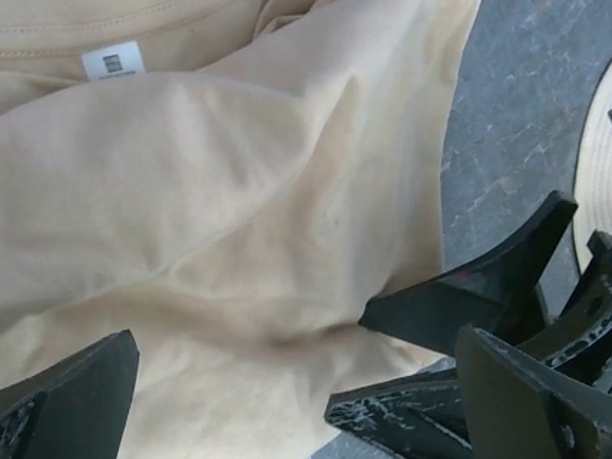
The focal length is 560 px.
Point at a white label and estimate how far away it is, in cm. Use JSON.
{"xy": [118, 60], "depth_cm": 21.7}
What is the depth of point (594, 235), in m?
0.25
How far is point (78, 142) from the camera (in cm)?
15.3
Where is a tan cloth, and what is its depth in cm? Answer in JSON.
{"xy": [217, 204], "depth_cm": 16.7}
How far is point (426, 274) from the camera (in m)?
0.31
